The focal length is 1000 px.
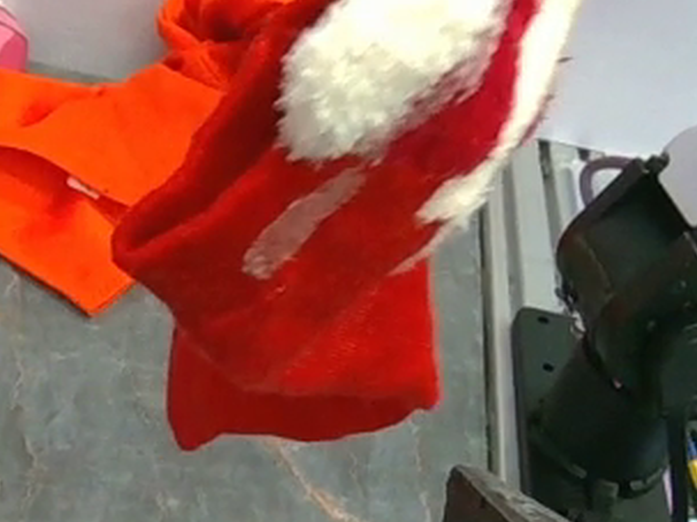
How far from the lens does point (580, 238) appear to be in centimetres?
45.8

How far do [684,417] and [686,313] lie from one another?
5.5 cm

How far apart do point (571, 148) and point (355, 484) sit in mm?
387

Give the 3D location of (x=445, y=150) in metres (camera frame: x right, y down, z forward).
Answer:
(0.010, -0.012, 0.118)

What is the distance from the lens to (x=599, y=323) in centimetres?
44.2

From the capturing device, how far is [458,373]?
1.813 ft

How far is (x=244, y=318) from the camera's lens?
0.131 meters

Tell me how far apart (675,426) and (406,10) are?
0.391 meters

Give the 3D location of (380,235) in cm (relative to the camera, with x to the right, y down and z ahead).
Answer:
(0.3, -0.3, 12.5)

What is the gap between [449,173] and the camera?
0.397 ft

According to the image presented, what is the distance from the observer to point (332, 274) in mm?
128

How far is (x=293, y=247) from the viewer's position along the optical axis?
12.5 cm

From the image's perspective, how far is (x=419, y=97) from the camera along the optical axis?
0.108 m

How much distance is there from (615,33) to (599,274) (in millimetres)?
332

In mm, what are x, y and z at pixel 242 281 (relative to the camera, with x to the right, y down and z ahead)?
(-14, 3, 127)

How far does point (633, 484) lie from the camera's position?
0.493 m
